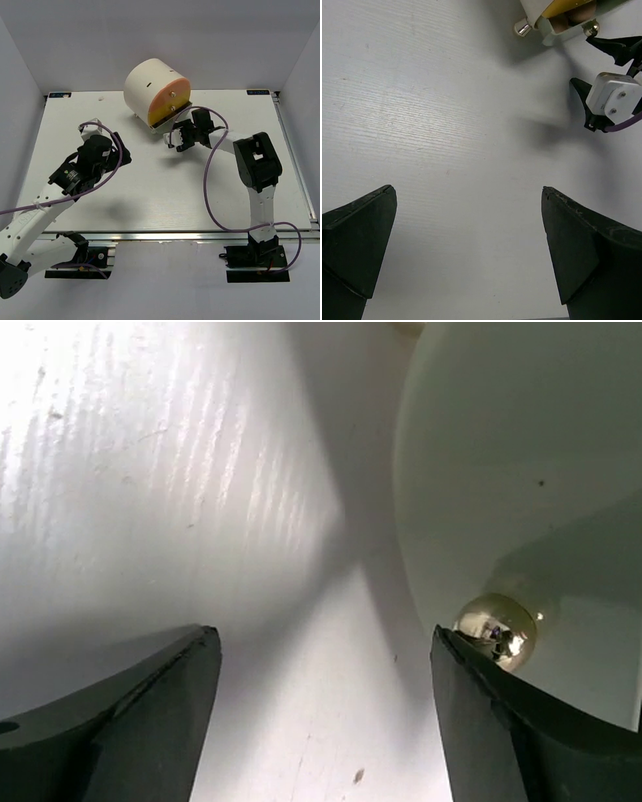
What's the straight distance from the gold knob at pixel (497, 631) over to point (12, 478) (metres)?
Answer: 0.115 metres
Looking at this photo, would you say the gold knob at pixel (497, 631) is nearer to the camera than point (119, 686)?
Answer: nope
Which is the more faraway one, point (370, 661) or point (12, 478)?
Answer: point (370, 661)
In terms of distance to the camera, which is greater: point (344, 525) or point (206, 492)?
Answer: point (344, 525)
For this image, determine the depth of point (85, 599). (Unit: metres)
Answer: 0.124 metres
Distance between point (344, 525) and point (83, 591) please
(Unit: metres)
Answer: 0.084 metres
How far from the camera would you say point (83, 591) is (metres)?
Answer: 0.123 metres
